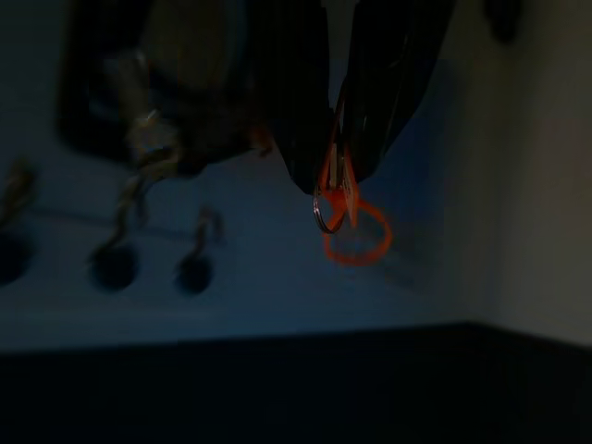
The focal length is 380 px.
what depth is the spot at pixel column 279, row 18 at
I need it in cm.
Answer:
The camera is 6.6 cm from the spot at pixel column 279, row 18.
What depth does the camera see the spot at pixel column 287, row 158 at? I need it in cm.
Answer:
Somewhere near 8.9 cm.
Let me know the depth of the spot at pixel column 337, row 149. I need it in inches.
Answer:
That's 3.4 in.
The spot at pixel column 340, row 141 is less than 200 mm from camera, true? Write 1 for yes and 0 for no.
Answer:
1
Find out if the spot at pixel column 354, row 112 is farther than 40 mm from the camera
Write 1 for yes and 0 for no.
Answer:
1
